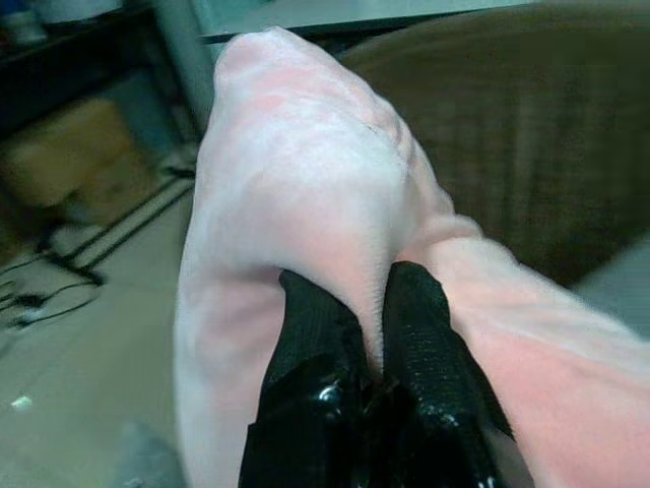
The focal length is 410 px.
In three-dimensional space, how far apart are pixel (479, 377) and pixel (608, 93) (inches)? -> about 21.2 inches
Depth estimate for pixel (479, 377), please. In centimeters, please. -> about 6.3 centimeters
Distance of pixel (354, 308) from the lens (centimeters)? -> about 7.0 centimeters
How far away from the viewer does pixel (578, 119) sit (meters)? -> about 0.486 meters
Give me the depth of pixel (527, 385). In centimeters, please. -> about 10.1 centimeters
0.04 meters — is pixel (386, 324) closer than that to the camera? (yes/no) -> no
